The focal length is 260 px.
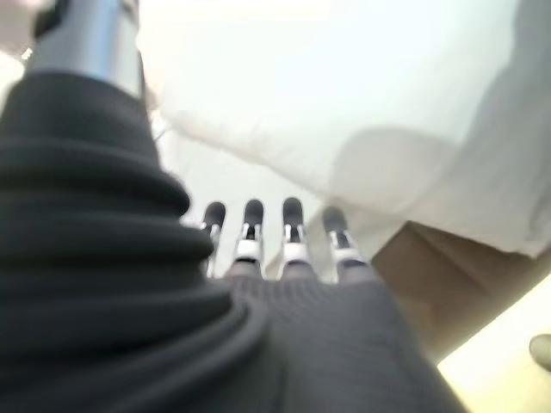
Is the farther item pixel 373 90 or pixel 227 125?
pixel 227 125

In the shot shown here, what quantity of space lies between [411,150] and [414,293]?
0.234 m

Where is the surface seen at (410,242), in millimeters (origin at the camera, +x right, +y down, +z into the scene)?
(255, 57, 421)

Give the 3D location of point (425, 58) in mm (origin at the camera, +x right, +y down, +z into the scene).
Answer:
(196, -170, 293)

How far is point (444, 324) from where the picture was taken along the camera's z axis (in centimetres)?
36.8

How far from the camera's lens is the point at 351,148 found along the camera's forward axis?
13.07 inches

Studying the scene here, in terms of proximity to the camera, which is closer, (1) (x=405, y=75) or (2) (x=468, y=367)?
(1) (x=405, y=75)

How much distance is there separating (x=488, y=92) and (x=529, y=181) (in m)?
0.101

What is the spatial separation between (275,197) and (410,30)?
0.288 meters

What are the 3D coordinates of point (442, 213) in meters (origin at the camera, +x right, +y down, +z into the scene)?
(0.217, 0.008, 0.297)

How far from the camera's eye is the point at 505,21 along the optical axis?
25.3 centimetres

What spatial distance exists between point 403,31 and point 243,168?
35.1cm

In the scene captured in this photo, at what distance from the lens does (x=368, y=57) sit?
1.107 feet

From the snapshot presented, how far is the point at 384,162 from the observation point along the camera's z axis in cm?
30.8

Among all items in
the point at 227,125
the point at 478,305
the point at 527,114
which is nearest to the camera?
the point at 527,114

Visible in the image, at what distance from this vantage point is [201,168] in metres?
0.735

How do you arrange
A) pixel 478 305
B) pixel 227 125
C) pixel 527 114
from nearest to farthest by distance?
pixel 527 114, pixel 478 305, pixel 227 125

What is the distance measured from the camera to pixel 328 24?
40.7cm

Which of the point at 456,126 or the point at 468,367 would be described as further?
the point at 468,367

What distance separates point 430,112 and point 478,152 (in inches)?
2.53

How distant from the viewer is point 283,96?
0.427 m

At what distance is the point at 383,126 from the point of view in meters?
0.310

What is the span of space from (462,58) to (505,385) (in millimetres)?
507
